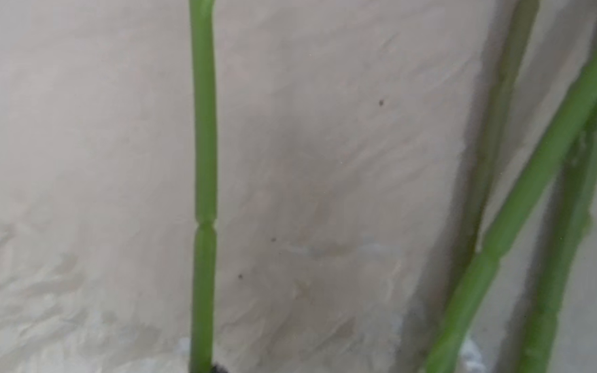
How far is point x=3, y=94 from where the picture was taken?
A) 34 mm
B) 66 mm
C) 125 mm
C
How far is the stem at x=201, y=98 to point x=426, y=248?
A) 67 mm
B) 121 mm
A
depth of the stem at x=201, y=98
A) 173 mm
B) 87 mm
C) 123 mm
C
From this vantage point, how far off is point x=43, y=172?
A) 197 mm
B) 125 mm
B
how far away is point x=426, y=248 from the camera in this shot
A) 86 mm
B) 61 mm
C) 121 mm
C
